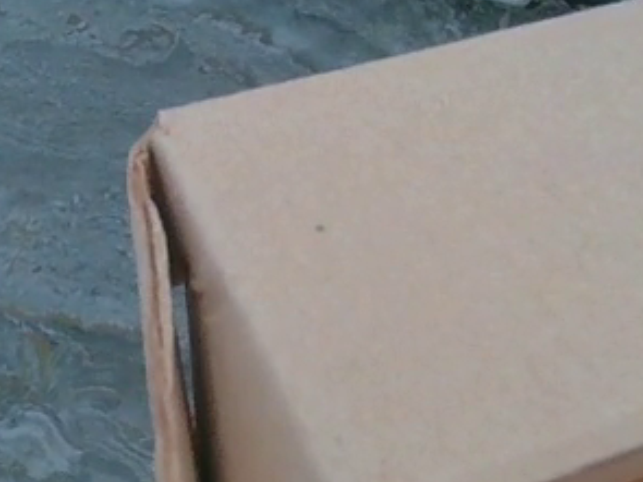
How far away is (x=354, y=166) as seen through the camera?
75mm

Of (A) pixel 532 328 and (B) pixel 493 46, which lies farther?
(B) pixel 493 46

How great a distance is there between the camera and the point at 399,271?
68 millimetres

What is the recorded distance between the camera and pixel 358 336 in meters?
0.064

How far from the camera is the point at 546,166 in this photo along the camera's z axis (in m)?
0.077

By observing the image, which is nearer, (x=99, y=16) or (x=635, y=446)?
(x=635, y=446)

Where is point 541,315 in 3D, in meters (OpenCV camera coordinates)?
(0.017, 0.006, 0.067)

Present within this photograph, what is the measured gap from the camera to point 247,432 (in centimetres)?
6.5

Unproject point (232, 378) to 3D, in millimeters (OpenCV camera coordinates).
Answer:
(-7, 11, 67)

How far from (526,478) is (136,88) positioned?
28.0 centimetres

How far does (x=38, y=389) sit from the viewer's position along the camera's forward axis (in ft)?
0.907

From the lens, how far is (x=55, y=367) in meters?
0.279

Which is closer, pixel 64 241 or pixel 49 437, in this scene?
pixel 49 437

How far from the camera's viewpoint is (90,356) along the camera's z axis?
0.923ft

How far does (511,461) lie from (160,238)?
33 millimetres

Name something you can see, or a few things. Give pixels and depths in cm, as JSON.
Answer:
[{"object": "box", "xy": [543, 234], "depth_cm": 7.2}]
